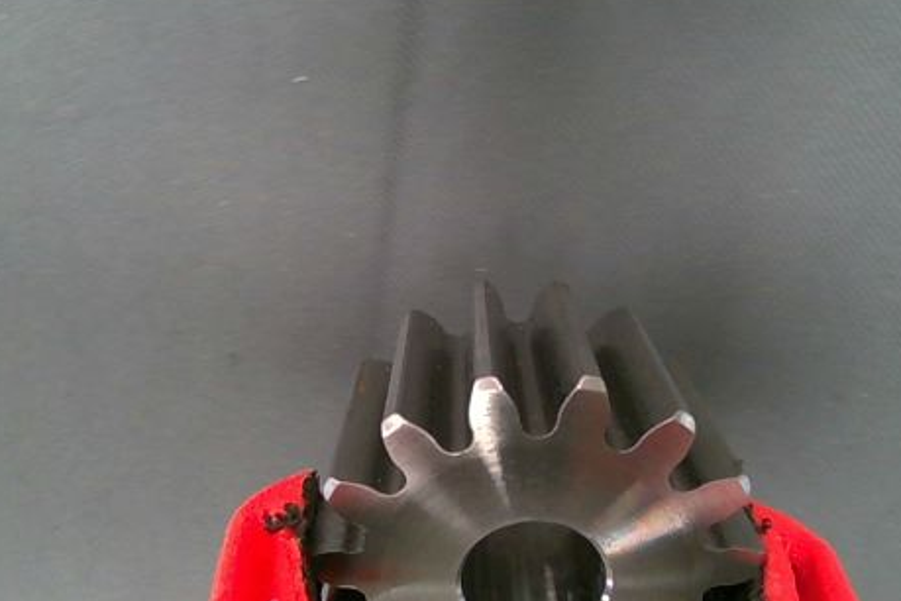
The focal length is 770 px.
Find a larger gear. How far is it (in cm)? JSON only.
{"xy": [532, 535], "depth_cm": 8.6}
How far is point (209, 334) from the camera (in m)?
0.159
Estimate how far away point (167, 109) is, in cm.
13.9
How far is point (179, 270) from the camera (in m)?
0.153
